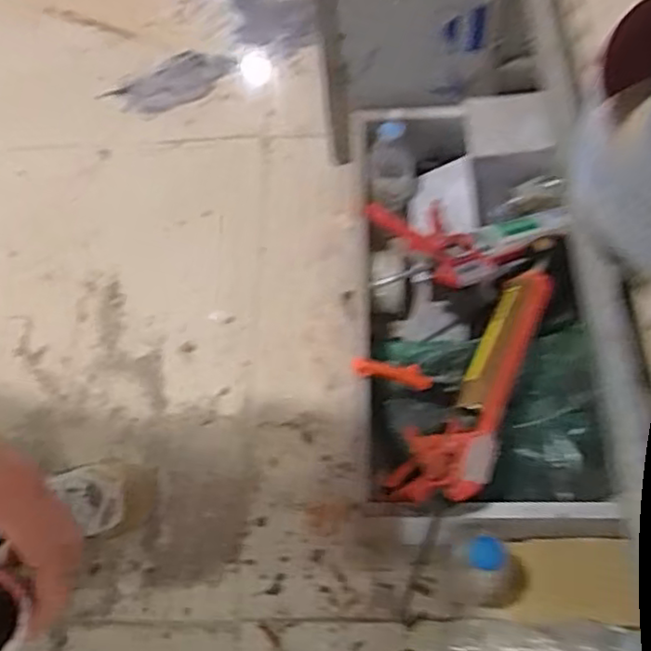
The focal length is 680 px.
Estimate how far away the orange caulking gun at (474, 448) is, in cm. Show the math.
Endpoints: (535, 269), (449, 499)
True span ≈ 29.2 cm
Span in pixels = √((535 - 449)² + (499 - 269)²) = 246 px
Distance from the camera = focal length · true span / span in pixels = 680 · 29.2 / 246 = 80.7 cm
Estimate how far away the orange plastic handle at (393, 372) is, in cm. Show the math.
Endpoints: (352, 361), (433, 382)
True span ≈ 10.4 cm
Span in pixels = √((433 - 352)² + (382 - 361)²) = 84 px
Distance from the camera = focal length · true span / span in pixels = 680 · 10.4 / 84 = 84.2 cm
